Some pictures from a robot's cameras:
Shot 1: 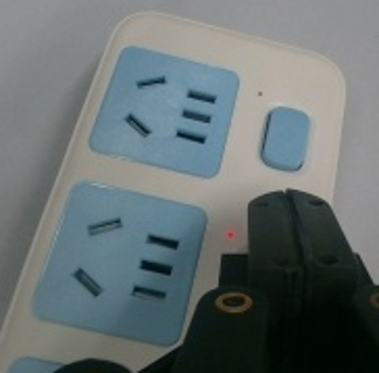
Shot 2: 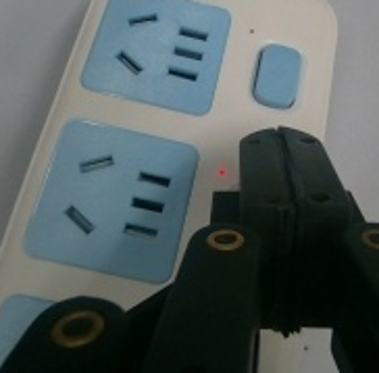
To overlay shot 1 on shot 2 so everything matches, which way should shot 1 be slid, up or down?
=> Up
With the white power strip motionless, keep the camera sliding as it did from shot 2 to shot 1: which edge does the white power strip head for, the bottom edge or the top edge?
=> The bottom edge
